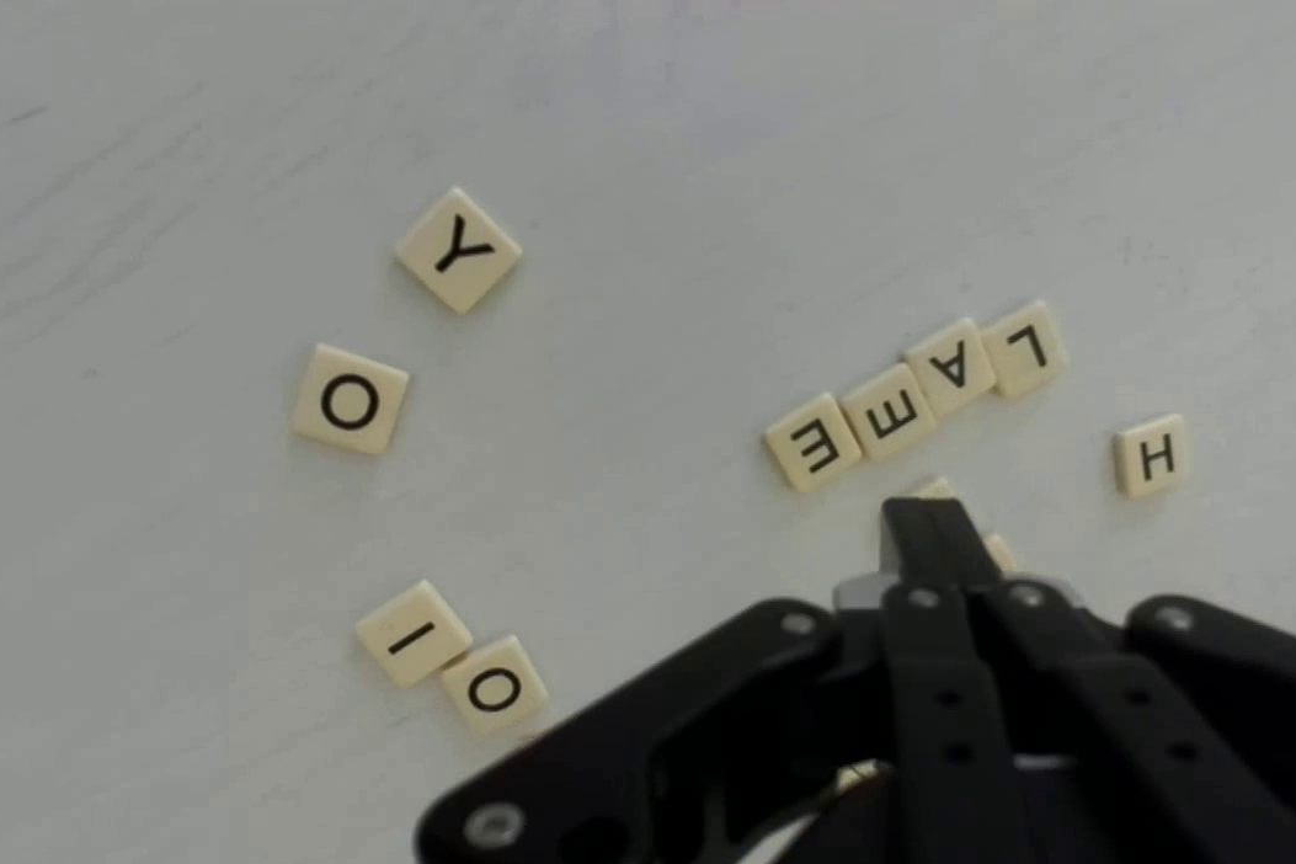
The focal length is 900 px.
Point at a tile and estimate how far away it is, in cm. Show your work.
Pixel: (952, 369)
Opposite edges: (935, 334), (972, 400)
Span in the image = sqrt((972 - 935)^2 + (400 - 334)^2) = 76 px
Real span: about 1.9 cm
Depth = focal length * real span / span in the image = 900 * 1.9 / 76 = 22.5 cm
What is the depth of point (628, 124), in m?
0.190
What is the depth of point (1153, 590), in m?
0.255
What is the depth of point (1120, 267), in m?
0.228
